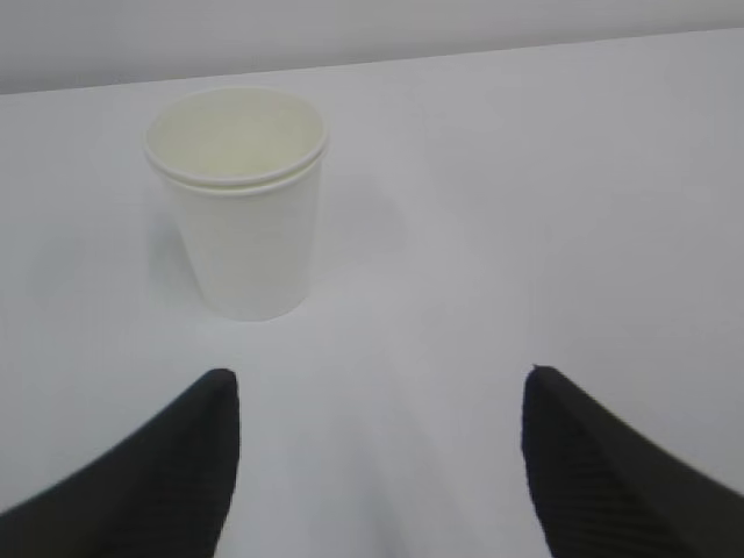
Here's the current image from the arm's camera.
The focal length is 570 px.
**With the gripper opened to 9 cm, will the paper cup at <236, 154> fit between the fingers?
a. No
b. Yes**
b.

